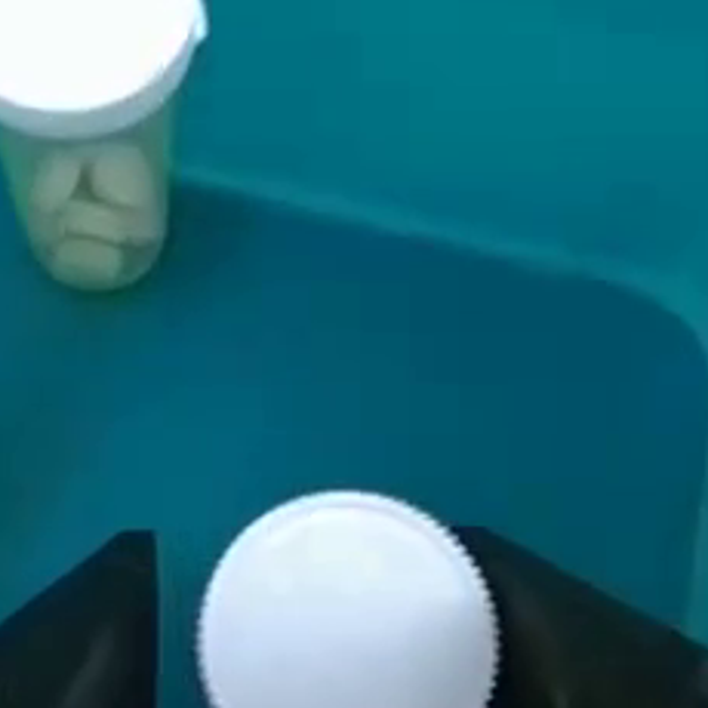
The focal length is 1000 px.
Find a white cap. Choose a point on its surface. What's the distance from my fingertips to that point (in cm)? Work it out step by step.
Where the fingertips would meet: at (312, 574), depth ≈ 11.0 cm
White cap: at (346, 617), depth ≈ 8.6 cm
Forward = object depth - fingertip depth = 8.6 - 11.0 = -2.4 cm
Right of the fingertips ≈ 0.1 cm
Down from the fingertips ≈ 0.0 cm
Distance = √(forward² + right² + down²) = √((-2.4)² + 0.1² + 0.0²) = 2.4 cm
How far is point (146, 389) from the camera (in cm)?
15.6
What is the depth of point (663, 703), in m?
0.07
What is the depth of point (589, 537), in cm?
15.4
